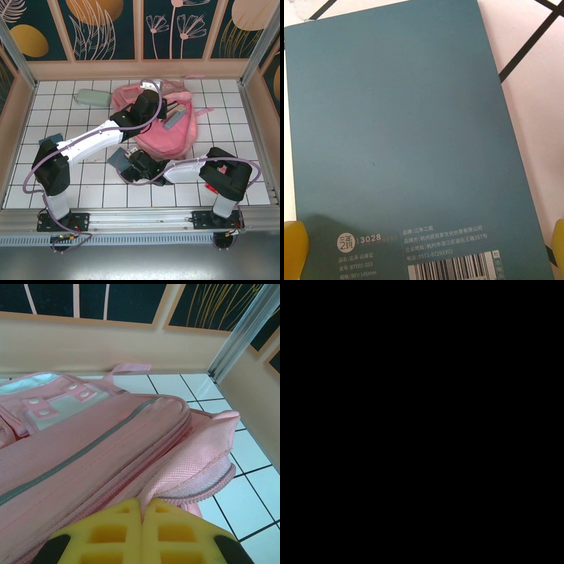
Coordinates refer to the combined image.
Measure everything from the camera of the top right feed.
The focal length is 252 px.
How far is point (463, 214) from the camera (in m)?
0.10
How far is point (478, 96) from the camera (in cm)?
11.0
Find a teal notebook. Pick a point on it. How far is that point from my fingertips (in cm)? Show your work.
Where the fingertips would meet: at (429, 234), depth ≈ 9.3 cm
Teal notebook: at (405, 145), depth ≈ 10.6 cm
Ahead = object depth − fingertip depth = 10.6 − 9.3 = 1.3 cm
Right of the fingertips ≈ -1.0 cm
Down from the fingertips ≈ -3.3 cm
Distance = √(ahead² + right² + down²) = √(1.3² + (-1.0)² + (-3.3)²) = 3.7 cm
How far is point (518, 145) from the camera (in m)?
0.10
